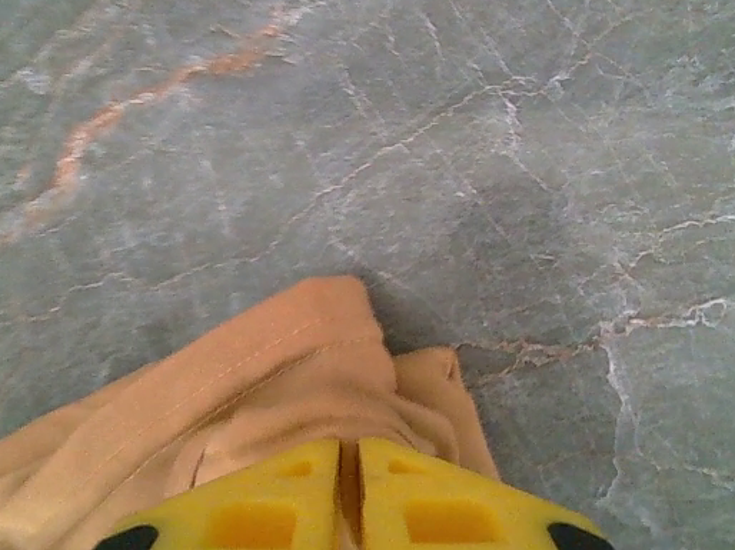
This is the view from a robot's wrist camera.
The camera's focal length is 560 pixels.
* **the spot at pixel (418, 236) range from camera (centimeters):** 14.1
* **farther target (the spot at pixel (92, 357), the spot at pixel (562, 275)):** spot at pixel (92, 357)
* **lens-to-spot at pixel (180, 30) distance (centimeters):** 15.1
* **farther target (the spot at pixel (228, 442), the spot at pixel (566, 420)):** spot at pixel (566, 420)
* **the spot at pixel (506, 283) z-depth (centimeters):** 13.7
